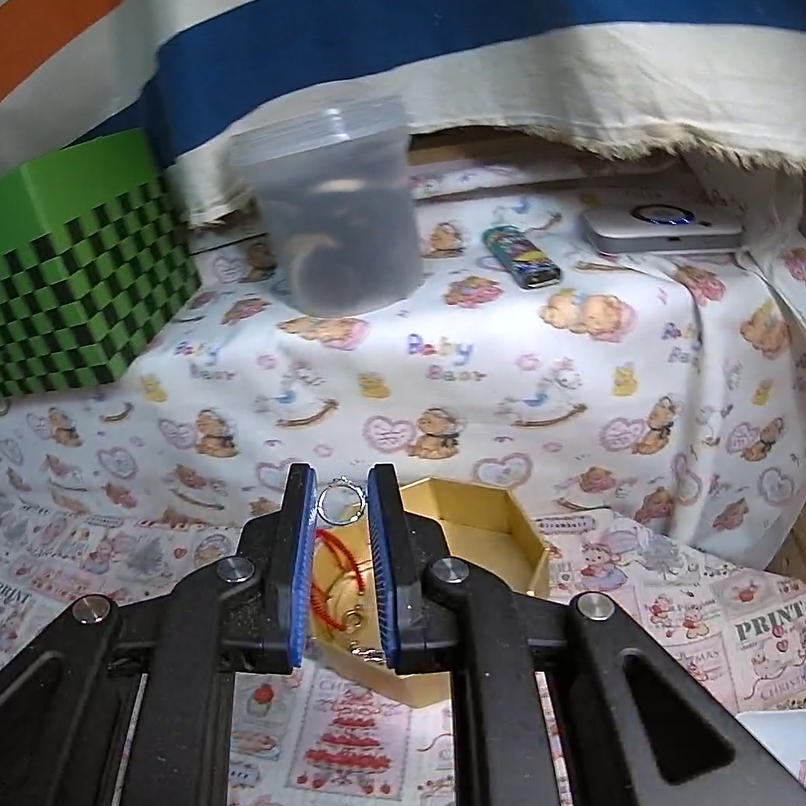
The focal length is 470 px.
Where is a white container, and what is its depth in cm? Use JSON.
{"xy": [326, 177], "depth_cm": 20.8}
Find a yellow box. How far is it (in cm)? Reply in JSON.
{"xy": [485, 526], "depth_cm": 26.2}
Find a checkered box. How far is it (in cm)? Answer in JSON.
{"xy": [52, 310], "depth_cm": 22.6}
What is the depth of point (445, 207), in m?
0.30
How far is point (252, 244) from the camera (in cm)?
33.6
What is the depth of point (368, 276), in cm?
23.5
